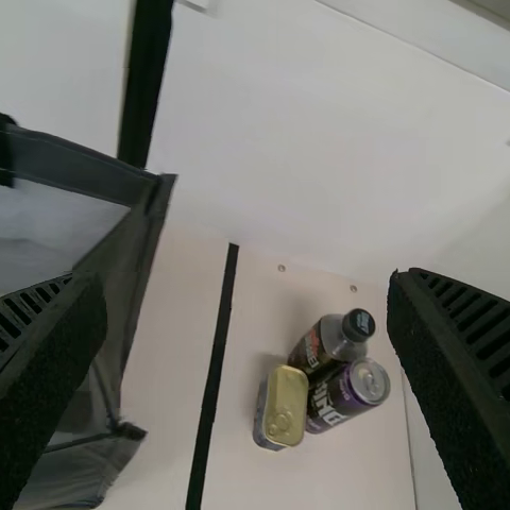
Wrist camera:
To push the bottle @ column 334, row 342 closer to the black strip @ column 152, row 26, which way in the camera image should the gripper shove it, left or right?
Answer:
left
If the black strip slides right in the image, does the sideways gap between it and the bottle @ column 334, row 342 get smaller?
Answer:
yes
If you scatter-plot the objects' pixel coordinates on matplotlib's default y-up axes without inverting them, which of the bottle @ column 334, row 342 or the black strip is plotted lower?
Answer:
the black strip
